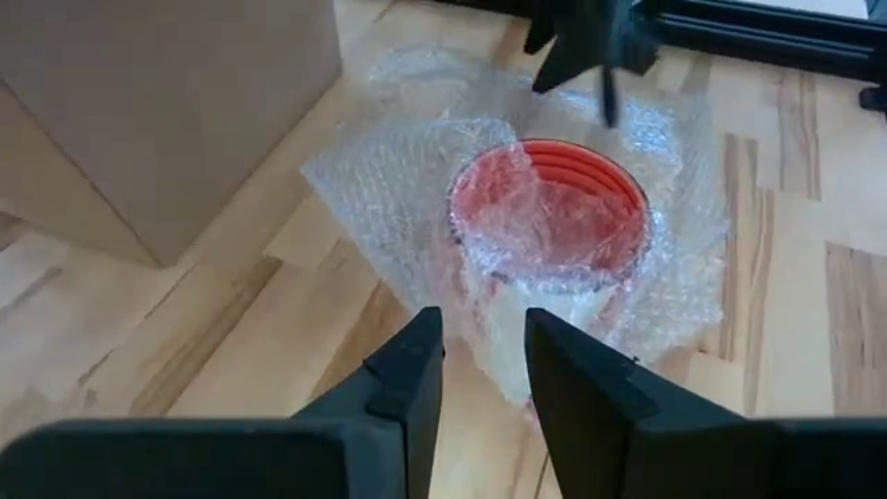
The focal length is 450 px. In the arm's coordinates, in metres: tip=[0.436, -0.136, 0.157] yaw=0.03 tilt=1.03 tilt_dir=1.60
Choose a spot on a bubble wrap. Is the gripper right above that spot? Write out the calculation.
Bubble wrap: pixel (451, 110)
Spot straight below the gripper: (466, 477)
Error right in the image ≈ -0.007 m
Error up in the image ≈ 0.296 m
Image right, in the arm's axes = (cos(yaw), sin(yaw)) = (cos(0.03), sin(0.03)) = (1.000, 0.030)
Image up, in the arm's axes = (-sin(yaw), cos(yaw)) = (-0.030, 1.000)
Move = error right · image right + error up · image up = -0.007 · (1.000, 0.030) + 0.296 · (-0.030, 1.000) = (-0.016, 0.296) m
Goal = tip + move = (0.436, -0.136) + (-0.016, 0.296) = (0.420, 0.160) m
Length of the move = √((-0.016)² + 0.296²) = 0.296 m
Lined up (within 0.02 m)? 0.296 ≥ 0.02, so no
